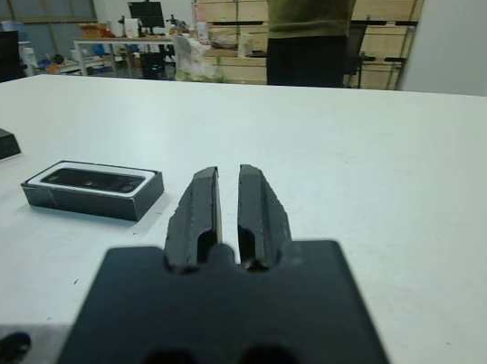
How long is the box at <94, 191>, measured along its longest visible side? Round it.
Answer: about 0.11 meters
